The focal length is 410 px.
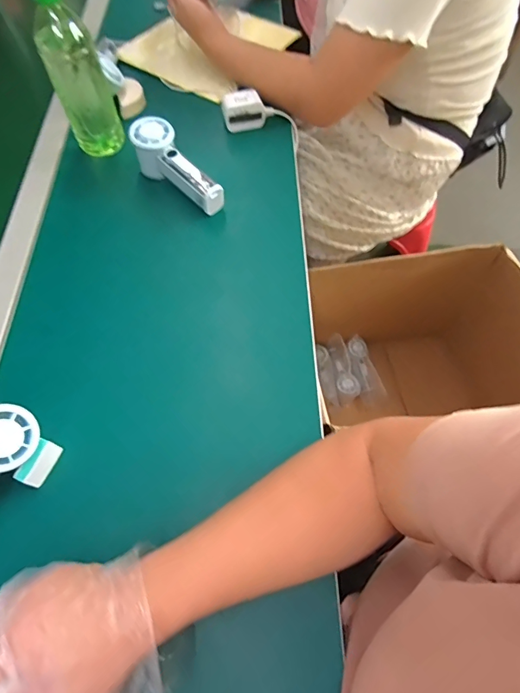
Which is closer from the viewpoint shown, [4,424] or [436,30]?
[4,424]

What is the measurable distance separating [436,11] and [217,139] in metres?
0.322

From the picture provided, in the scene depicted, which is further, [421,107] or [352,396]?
[352,396]

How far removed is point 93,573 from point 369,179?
2.444ft

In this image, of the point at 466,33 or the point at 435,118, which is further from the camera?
the point at 435,118

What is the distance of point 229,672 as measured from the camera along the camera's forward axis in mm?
323

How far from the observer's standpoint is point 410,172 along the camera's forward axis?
2.386 feet

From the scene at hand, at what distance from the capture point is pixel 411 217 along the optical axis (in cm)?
85.8

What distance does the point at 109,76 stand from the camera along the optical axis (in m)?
0.604

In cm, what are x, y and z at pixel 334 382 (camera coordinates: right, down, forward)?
(20.6, 9.9, 112.6)

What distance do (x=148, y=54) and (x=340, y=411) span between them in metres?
0.903

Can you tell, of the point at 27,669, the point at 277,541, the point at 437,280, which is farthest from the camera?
the point at 437,280

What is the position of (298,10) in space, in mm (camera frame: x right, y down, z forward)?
(107, -928, 1127)

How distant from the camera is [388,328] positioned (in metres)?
1.146

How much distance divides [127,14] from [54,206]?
553 millimetres

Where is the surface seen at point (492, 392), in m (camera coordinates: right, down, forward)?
(0.620, 0.124, 1.089)

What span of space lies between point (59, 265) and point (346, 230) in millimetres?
544

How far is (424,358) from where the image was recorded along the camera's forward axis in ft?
3.781

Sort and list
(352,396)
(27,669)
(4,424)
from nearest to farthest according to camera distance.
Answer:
1. (27,669)
2. (4,424)
3. (352,396)

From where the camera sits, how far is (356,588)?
397 millimetres

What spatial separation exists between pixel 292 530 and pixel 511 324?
89.0 centimetres

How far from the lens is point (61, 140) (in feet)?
2.020

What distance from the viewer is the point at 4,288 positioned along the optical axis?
0.504 m
